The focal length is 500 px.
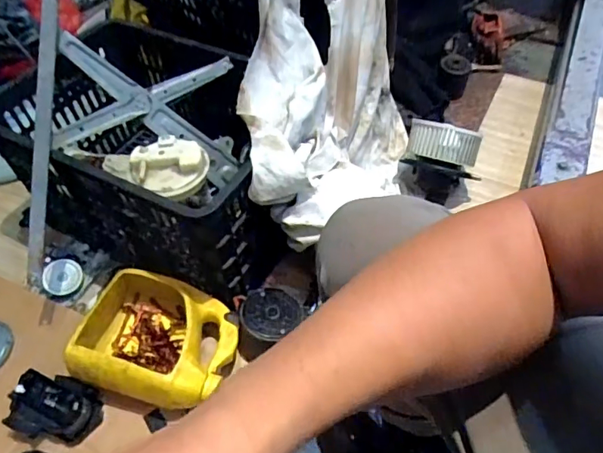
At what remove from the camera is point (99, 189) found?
0.77 meters

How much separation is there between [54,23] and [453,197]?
0.77 meters

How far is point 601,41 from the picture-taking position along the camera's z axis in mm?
1170

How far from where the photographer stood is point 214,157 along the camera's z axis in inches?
35.60

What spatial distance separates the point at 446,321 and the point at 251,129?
603 millimetres

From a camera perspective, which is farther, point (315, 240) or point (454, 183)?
point (454, 183)

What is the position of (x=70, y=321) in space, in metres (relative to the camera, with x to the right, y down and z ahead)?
(-0.400, 0.165, 0.897)

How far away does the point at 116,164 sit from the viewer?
0.96 m

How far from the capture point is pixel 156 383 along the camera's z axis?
0.71 meters

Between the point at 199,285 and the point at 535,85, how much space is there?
3.482 feet

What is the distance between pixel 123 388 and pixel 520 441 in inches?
22.40

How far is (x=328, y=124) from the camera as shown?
0.94 m

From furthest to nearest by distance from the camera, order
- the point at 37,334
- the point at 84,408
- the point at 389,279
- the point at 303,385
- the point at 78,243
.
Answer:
the point at 78,243 > the point at 37,334 > the point at 84,408 > the point at 389,279 > the point at 303,385

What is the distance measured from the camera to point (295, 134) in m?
0.79

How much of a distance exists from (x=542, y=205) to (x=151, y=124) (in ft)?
2.24

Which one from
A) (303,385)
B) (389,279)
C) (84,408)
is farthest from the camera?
(84,408)

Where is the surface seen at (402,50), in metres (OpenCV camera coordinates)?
(0.252, -0.438, 1.219)

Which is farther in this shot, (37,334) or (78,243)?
(78,243)

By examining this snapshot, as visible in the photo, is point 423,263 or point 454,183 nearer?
point 423,263

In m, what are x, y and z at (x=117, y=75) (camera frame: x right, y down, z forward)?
(-0.280, -0.232, 0.775)

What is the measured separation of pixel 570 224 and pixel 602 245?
0.066 ft

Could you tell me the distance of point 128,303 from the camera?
887 mm

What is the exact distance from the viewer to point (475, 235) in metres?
0.29
